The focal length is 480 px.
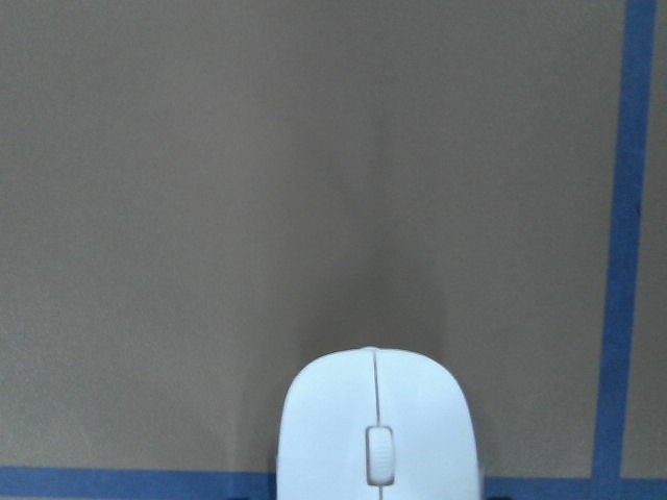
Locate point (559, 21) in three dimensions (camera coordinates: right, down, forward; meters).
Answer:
(0.074, -0.076, 0.159)

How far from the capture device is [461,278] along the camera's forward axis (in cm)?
16.0

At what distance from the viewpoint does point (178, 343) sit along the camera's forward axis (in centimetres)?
15.8

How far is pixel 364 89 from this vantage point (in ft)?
0.514

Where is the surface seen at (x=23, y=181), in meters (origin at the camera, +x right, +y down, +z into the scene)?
(-0.099, -0.022, 0.153)

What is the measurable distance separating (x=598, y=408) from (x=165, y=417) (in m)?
0.145

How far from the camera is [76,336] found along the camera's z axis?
6.18 inches

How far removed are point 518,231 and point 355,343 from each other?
6.5cm

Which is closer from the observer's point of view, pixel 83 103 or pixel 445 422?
pixel 445 422

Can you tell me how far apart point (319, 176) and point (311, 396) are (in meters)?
0.069

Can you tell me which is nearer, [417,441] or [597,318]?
[417,441]

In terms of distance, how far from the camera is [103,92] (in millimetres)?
151

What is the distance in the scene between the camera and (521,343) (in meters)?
0.162

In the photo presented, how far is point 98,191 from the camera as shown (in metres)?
0.153

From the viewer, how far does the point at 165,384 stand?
158 mm

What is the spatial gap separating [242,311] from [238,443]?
44 millimetres

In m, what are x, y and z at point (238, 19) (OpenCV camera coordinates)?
(-0.030, -0.074, 0.154)

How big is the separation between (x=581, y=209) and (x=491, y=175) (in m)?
0.032

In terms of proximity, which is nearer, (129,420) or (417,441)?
(417,441)

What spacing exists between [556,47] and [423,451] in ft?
0.439

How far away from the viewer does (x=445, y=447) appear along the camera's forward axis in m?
0.124
